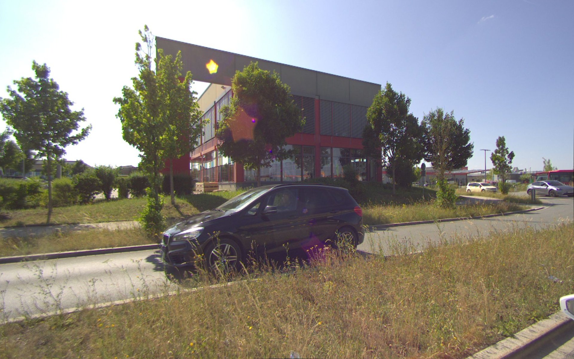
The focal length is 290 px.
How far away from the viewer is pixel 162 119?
9342mm

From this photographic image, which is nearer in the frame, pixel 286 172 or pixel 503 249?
pixel 503 249

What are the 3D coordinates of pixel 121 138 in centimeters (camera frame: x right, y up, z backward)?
(-491, 122, -863)

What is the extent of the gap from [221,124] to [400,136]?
45.7 ft

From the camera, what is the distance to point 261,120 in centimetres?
1656

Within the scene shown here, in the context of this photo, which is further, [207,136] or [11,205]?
[207,136]

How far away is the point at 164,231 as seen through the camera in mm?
8582

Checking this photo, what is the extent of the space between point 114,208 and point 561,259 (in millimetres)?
15650

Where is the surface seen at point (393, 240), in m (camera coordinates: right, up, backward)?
(2.90, -1.58, -8.16)

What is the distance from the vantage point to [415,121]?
78.0 ft

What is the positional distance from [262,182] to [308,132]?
6.82 meters

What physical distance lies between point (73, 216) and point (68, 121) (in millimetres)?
4277

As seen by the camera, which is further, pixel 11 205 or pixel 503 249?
pixel 11 205

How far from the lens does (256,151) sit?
58.7ft

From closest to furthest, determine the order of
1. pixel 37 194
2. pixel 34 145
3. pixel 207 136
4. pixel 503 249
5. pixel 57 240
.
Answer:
pixel 503 249
pixel 57 240
pixel 34 145
pixel 37 194
pixel 207 136

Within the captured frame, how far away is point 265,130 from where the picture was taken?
60.6 ft

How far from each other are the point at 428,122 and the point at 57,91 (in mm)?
29852

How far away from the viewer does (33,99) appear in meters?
12.6

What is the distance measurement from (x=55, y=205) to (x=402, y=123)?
74.7 feet

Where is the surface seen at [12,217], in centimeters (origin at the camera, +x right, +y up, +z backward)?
(-1109, -139, -1178)

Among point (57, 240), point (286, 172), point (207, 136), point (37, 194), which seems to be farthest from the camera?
point (207, 136)

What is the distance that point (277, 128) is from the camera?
16.4m

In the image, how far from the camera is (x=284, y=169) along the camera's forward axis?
2805 cm
